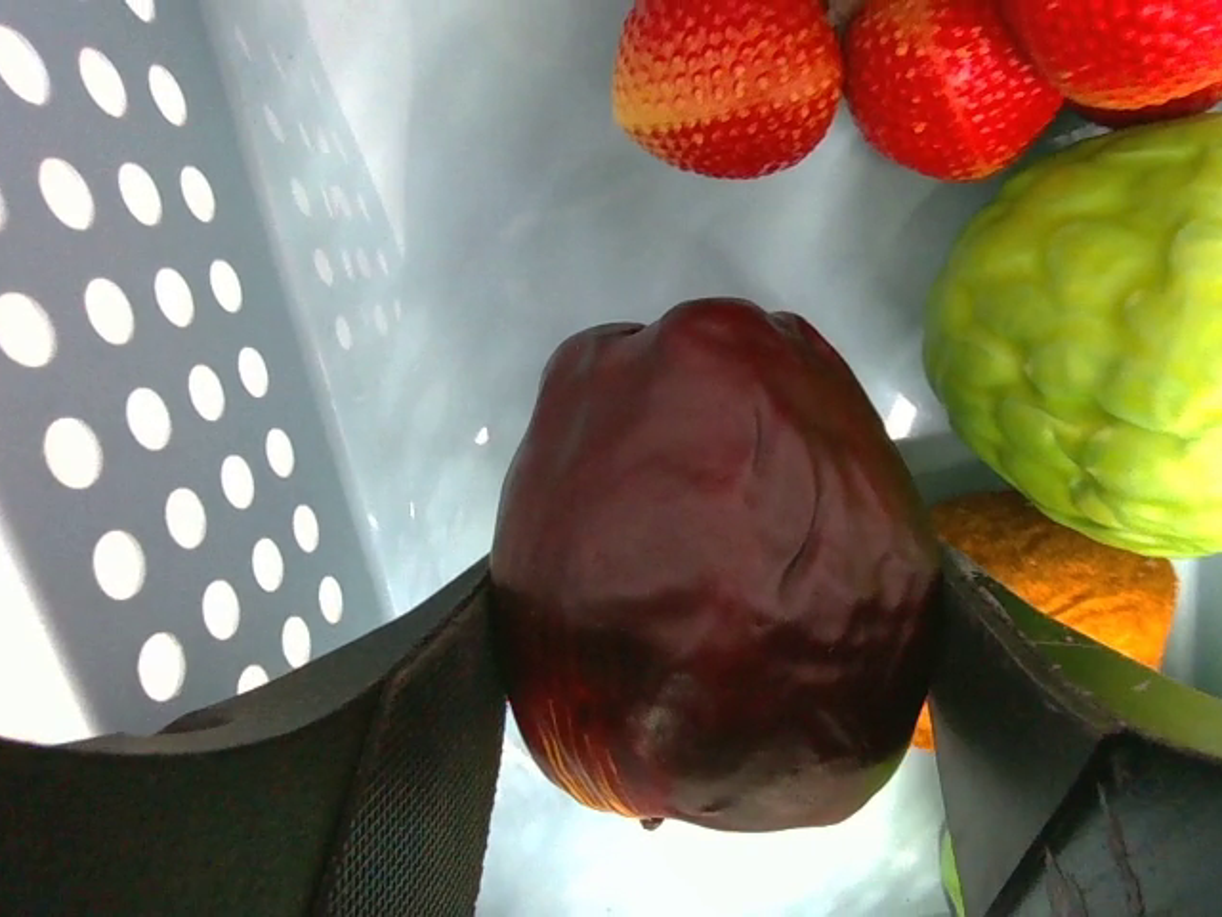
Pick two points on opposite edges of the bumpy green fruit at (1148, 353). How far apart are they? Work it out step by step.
True size ≈ 6.7 cm
Opposite edges: (1098, 538), (1215, 113)
Size in pixels = √((1215 − 1098)² + (538 − 113)²) = 441 px
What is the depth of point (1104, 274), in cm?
11.9
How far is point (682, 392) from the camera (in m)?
0.102
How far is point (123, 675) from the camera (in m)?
0.099
